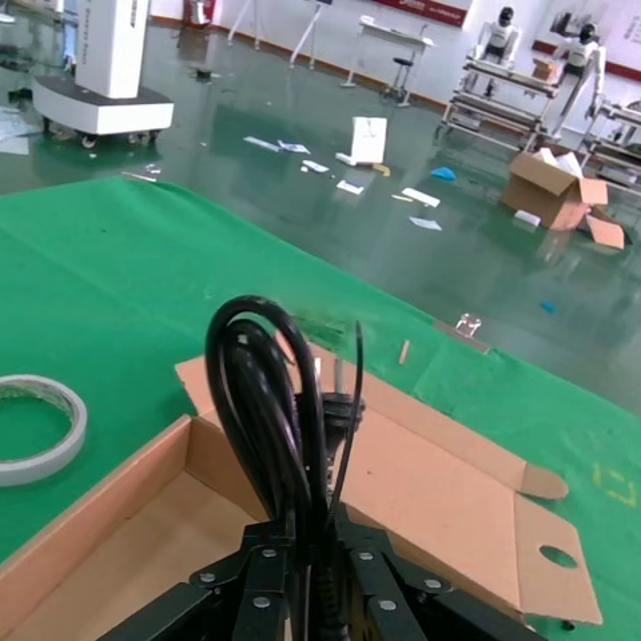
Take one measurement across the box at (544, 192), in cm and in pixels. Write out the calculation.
Physical size ≈ 57.4 cm
Endpoints: (509, 180), (588, 208)
Apparent size = √((588 − 509)² + (208 − 180)²) = 84 px
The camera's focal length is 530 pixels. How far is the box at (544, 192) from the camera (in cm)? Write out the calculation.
Distance from the camera = focal length × physical size / apparent size = 530 × 57.4 / 84 = 362.2 cm
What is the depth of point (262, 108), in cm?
453.4
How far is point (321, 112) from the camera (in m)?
4.940
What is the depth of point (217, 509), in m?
0.361
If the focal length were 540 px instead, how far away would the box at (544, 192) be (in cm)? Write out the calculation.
Distance from the camera = focal length × physical size / apparent size = 540 × 57.4 / 84 = 369.0 cm
